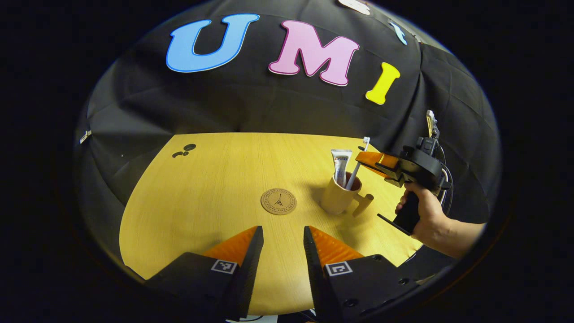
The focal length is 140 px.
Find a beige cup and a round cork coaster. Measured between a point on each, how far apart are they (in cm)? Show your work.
Beige cup: at (337, 196), depth ~ 32.1 cm
Round cork coaster: at (278, 198), depth ~ 36.8 cm
Offset across the image ~ 14.4 cm
Depth offset = 36.8 - 32.1 = 4.7 cm
Total distance = sqrt(offset across the image**2 + depth offset**2) = sqrt(14.4**2 + 4.7**2) = 15.1 cm
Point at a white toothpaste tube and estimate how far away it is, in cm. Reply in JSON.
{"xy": [341, 154], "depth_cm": 30.8}
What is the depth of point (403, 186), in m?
0.50
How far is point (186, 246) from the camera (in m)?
0.20
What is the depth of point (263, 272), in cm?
20.7
